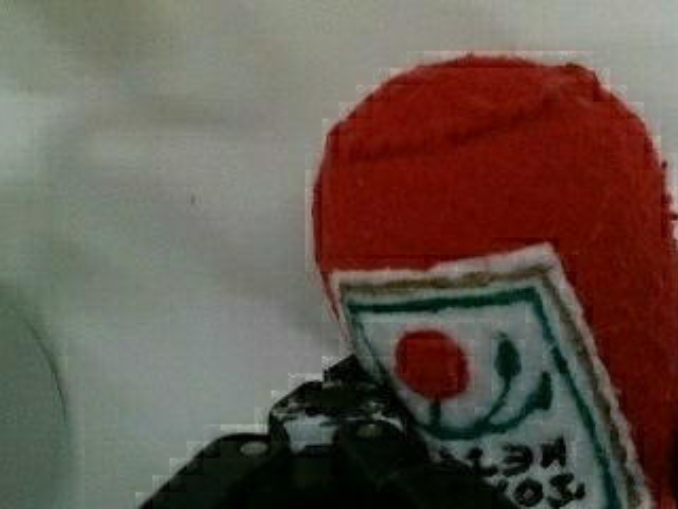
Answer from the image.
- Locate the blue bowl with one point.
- Blue bowl not visible
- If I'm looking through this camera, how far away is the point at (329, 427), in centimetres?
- 11.1 cm
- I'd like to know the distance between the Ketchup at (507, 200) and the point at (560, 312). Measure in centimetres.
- 2.1 cm
